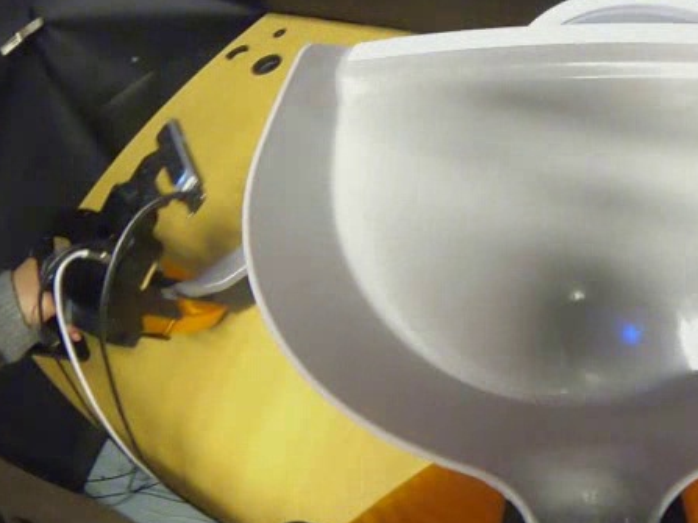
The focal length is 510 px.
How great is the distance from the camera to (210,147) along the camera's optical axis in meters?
0.669

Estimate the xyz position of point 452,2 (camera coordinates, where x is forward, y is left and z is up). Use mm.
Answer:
(512, -94, 343)

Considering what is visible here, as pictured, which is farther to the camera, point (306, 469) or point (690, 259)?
point (306, 469)

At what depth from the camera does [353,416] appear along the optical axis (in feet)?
0.392

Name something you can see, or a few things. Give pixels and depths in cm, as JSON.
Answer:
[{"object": "grey dustpan", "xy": [586, 256], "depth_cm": 14.4}, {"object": "broom", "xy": [219, 275], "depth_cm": 48.2}]

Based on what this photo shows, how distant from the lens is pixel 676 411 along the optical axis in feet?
0.362

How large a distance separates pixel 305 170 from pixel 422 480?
11.5cm

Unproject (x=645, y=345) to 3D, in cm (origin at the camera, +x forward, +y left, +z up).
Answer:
(12.9, -8.6, -3.2)

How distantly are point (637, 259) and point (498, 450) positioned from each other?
0.263ft

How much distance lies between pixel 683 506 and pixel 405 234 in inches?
4.96

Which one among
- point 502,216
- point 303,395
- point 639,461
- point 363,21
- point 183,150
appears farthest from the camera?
point 363,21

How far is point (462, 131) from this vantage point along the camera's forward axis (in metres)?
0.166

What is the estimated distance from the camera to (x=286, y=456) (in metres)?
0.445

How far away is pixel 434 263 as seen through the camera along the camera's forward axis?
0.542 feet

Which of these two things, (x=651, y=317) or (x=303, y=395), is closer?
(x=651, y=317)

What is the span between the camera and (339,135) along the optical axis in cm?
18.5

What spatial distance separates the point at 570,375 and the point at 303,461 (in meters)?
0.365

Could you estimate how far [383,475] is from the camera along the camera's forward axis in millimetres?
407
